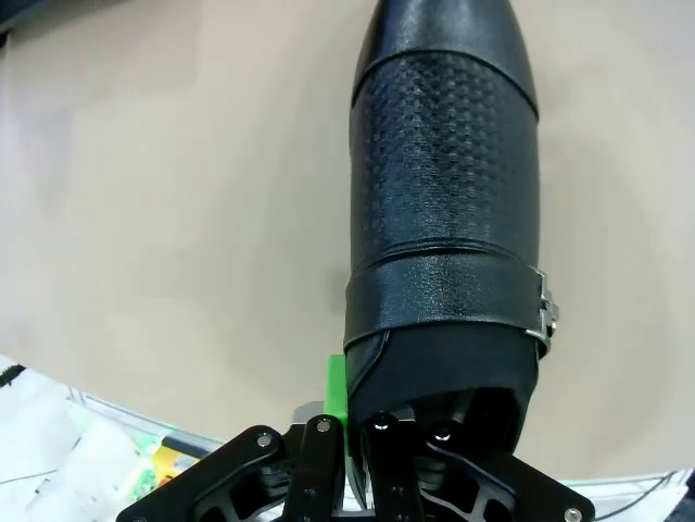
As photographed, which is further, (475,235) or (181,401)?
(181,401)

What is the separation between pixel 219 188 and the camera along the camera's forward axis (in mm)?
216

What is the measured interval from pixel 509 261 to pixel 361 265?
0.04 m

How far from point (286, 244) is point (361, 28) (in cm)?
12.3

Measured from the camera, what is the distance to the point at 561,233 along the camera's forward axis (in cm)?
18.5

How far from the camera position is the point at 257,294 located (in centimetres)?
23.6

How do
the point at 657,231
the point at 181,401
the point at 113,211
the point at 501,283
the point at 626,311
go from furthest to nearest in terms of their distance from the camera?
the point at 181,401
the point at 113,211
the point at 626,311
the point at 657,231
the point at 501,283

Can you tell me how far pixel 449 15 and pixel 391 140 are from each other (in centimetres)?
5.2

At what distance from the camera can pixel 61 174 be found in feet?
0.78

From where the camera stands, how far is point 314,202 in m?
0.21

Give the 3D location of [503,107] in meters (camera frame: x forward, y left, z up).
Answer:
(0.115, -0.051, 0.052)

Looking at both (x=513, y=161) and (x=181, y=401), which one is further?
(x=181, y=401)

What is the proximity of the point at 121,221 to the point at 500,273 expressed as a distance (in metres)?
0.24

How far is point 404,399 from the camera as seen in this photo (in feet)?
0.33

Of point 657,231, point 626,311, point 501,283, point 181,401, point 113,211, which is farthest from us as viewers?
point 181,401

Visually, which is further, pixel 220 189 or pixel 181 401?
pixel 181 401

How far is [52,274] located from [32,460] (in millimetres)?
562

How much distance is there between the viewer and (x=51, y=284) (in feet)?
0.93

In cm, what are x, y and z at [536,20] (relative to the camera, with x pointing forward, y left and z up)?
(14.9, -9.3, 12.1)

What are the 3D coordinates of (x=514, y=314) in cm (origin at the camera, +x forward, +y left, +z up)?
(9.9, -4.5, -1.2)

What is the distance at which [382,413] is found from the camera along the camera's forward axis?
0.342 ft

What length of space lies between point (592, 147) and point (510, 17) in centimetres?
8.0

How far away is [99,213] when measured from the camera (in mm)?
243
